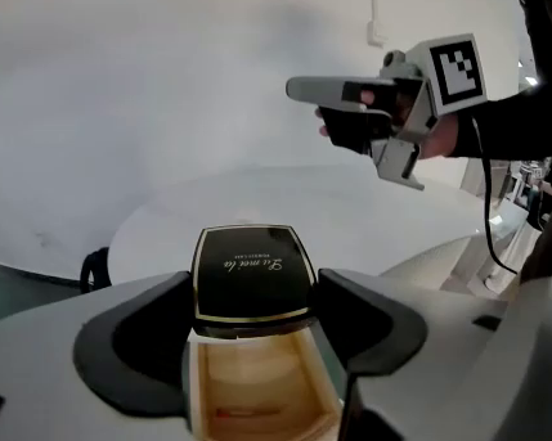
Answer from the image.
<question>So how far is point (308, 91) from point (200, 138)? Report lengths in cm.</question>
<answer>57.7 cm.</answer>
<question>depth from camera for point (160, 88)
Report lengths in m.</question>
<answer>0.483 m.</answer>
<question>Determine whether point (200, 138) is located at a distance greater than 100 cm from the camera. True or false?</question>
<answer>False.</answer>
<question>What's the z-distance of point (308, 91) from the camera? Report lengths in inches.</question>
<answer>6.4 in.</answer>
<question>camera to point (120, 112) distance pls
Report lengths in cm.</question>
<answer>48.9 cm.</answer>
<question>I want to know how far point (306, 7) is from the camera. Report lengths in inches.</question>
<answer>16.3 in.</answer>
